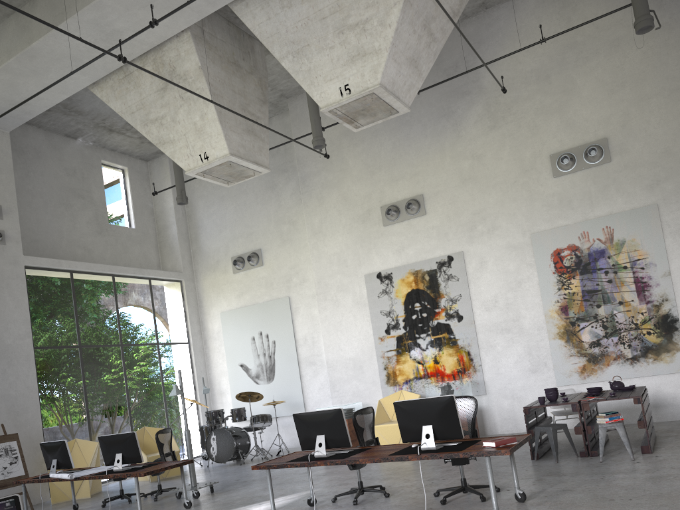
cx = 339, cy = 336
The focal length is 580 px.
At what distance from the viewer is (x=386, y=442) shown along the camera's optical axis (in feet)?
38.9

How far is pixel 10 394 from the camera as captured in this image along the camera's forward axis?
1156cm

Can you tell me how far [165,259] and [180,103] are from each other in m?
6.72

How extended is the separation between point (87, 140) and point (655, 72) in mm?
12944

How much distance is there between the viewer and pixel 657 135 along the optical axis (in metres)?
10.4

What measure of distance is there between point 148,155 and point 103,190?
1849 mm

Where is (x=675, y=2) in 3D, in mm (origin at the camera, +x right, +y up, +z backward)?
(5879, 5846, -10215)

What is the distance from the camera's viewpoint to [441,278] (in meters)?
12.4

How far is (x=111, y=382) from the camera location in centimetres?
3087

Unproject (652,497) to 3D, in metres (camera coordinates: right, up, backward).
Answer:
(3.09, -1.60, -5.77)

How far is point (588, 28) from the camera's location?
35.9ft

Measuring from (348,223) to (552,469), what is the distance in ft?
25.3

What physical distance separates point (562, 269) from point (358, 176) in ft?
16.5

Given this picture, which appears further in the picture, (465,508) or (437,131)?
(437,131)

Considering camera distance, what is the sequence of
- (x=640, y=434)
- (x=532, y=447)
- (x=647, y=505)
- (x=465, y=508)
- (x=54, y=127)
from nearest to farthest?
(x=647, y=505) < (x=465, y=508) < (x=532, y=447) < (x=640, y=434) < (x=54, y=127)

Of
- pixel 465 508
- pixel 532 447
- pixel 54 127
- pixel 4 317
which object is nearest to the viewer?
pixel 465 508

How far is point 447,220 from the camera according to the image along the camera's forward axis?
1235 centimetres

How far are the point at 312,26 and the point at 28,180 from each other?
8195 millimetres

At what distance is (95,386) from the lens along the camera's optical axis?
3078 centimetres

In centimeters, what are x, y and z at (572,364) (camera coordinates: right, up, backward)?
(444, -54, -1113)

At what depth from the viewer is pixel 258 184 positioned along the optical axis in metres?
15.4

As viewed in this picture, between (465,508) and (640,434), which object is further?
(640,434)

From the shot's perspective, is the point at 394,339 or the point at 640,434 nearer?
the point at 640,434
